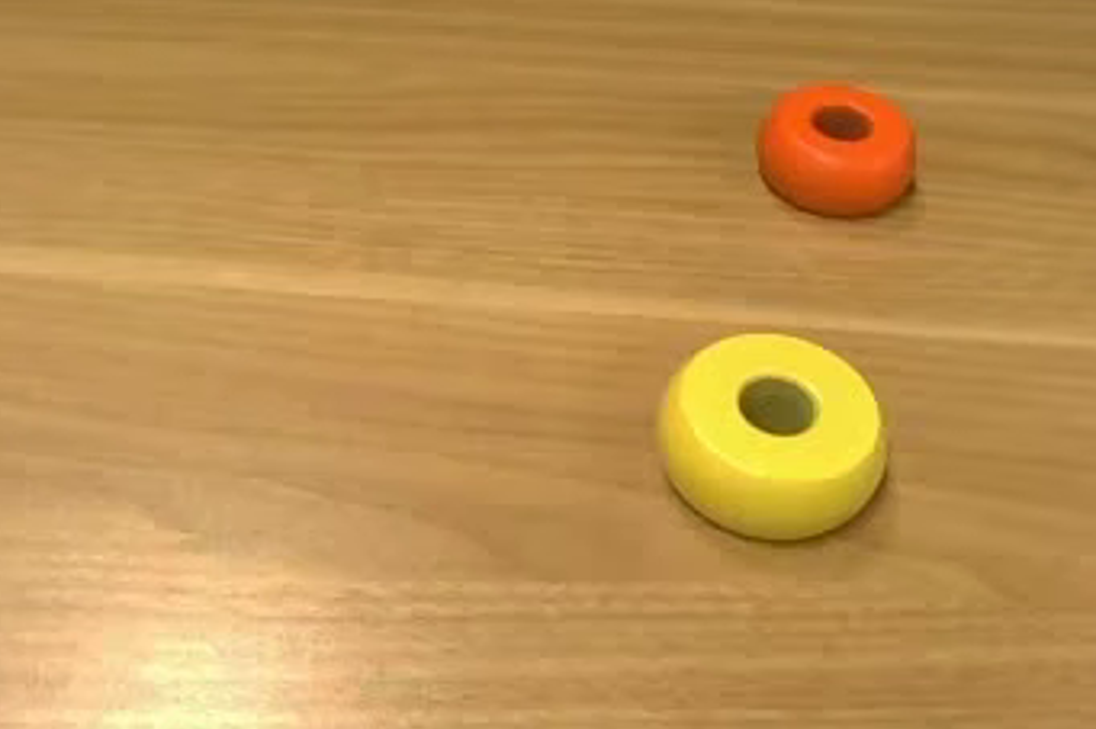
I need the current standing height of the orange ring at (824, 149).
2.0 cm

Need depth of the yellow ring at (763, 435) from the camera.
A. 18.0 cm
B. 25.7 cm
B. 25.7 cm

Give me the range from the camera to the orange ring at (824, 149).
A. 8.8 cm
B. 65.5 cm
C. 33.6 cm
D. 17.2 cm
C. 33.6 cm

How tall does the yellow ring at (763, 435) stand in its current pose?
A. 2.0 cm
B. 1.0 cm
A. 2.0 cm

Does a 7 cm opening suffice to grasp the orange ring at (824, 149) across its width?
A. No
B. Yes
B. Yes

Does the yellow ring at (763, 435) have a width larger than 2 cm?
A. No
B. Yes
B. Yes

